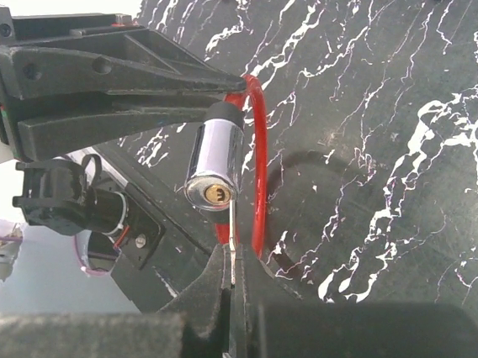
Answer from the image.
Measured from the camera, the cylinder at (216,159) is 0.16 m away.
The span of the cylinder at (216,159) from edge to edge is 0.02 m.
